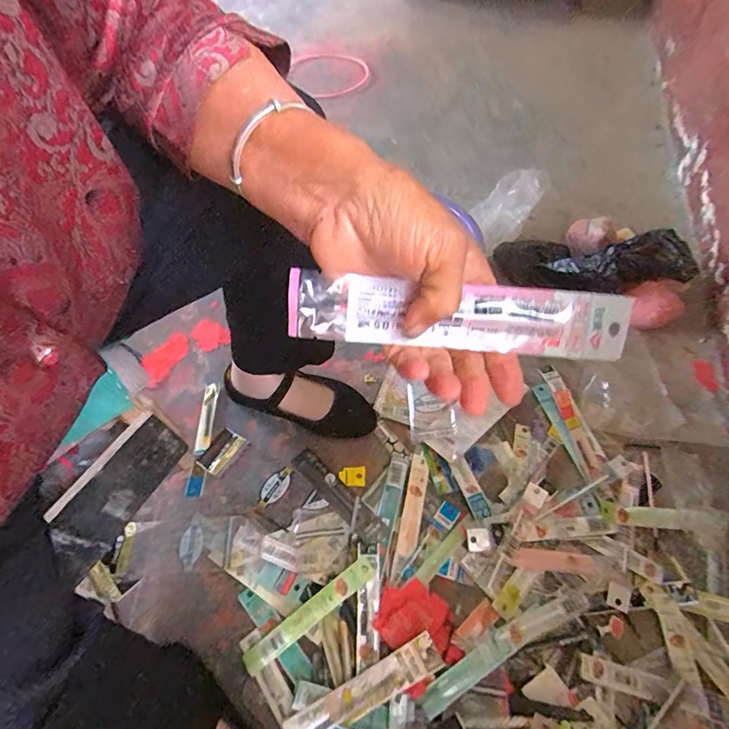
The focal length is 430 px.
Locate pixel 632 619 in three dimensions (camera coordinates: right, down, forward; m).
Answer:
(0.329, 0.313, 0.531)

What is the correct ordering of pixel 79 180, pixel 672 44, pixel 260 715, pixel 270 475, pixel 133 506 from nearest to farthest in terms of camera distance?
pixel 79 180 < pixel 260 715 < pixel 133 506 < pixel 270 475 < pixel 672 44

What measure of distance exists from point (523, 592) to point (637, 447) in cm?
29.4

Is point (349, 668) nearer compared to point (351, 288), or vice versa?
point (351, 288)

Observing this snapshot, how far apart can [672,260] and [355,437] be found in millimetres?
637

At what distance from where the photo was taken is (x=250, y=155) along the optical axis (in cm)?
23.0

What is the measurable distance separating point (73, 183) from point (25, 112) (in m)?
0.034

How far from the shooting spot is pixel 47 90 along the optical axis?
171 millimetres

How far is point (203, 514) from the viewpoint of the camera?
57.7 centimetres

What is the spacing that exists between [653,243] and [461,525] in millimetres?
623

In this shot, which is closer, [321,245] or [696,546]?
[321,245]

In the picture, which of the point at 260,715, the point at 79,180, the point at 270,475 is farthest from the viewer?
the point at 270,475

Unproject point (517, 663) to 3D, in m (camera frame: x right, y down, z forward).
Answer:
(0.173, 0.336, 0.488)

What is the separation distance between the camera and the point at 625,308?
240 millimetres

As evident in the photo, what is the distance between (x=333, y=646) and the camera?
498mm

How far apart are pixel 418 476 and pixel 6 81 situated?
550 mm

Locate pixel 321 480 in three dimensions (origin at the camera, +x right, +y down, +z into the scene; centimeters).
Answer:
(-5.9, 16.1, 59.9)

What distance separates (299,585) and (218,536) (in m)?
0.126

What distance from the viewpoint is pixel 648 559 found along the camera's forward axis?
21.91 inches

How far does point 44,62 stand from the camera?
0.165m

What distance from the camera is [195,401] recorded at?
68.0cm

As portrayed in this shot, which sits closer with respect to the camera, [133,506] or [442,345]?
[442,345]

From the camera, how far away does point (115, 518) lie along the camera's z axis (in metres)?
0.519
